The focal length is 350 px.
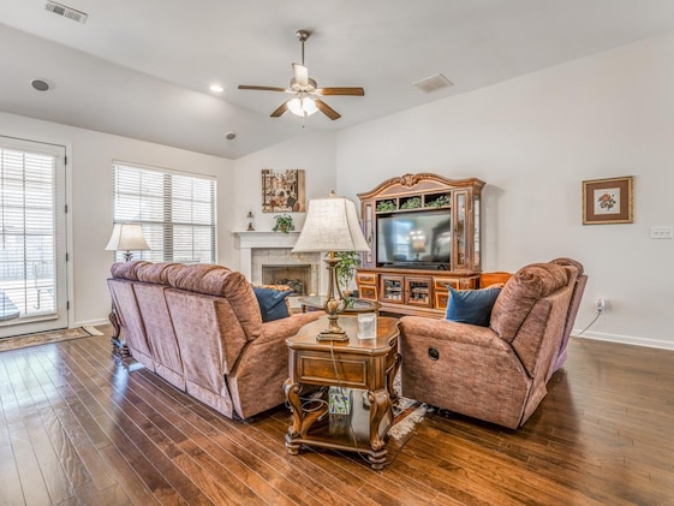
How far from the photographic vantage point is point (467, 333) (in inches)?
80.9

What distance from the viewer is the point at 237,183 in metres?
6.56

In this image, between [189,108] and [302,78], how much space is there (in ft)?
8.68

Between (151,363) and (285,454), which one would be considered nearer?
(285,454)

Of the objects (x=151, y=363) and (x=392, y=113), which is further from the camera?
(x=392, y=113)

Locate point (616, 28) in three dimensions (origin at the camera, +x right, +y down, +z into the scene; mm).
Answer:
(2867, -2298, 3419)

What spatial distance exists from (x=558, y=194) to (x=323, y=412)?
3895mm

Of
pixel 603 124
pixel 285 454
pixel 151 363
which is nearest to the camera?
pixel 285 454

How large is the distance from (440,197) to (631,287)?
245 cm

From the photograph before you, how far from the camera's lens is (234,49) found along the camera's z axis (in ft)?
12.8

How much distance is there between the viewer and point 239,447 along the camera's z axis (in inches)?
77.5

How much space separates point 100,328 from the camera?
4816mm

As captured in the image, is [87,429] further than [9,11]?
No

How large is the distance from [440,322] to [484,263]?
9.66 ft

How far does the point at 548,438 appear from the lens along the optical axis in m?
1.95

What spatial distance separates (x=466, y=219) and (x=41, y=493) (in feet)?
14.8

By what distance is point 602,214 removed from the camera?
3.85 m

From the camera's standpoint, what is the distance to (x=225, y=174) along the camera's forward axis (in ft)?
21.2

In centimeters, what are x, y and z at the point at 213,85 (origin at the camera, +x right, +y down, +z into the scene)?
(-167, -227, 480)

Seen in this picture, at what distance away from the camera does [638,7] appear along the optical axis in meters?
3.12

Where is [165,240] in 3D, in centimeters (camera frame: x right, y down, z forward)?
(-279, -20, 583)

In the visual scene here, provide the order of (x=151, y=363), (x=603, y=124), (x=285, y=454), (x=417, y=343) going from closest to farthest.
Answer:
(x=285, y=454) → (x=417, y=343) → (x=151, y=363) → (x=603, y=124)

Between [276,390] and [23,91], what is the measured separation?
15.1ft
